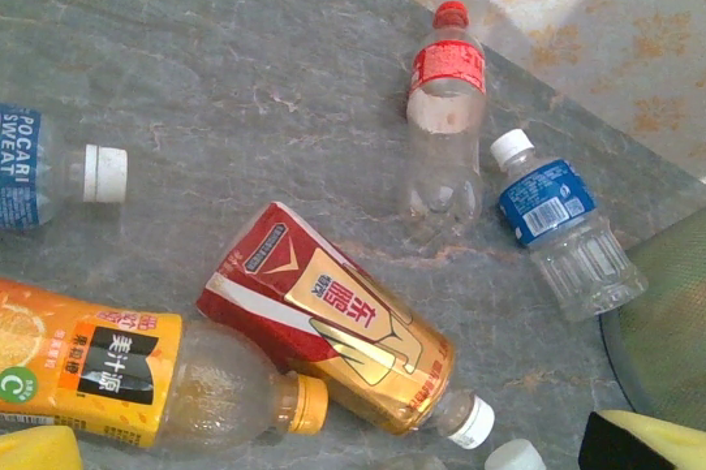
[request] If this photo were flipped horizontally, which side of the red-and-gold bottle @ (341, 328) would the blue-labelled bottle @ (556, 210) appear on, right or left?
[reply] Left.
[request] Trimming the image from the top edge downward, which of the blue-labelled bottle @ (556, 210) or the orange juice bottle @ (82, 373) stays visible longer?
[reply] The orange juice bottle.
[request] Hand placement for shoving the red-labelled bottle @ (446, 81) away from the gripper: left or right side of it, from the camera's view?
[reply] Left.
[request] Gripper shoves the blue-labelled bottle @ (556, 210) sideways, camera view: which way does it go, right or left?
[reply] Right.
[request] Suppose a straight sweep across the picture passes the red-and-gold bottle @ (341, 328) and then the orange juice bottle @ (82, 373). Does it end on the left or right side?
[reply] Left.
[request] Were the red-labelled bottle @ (446, 81) dragged directly away from the gripper, would it drift right or left in this view?
[reply] Right.
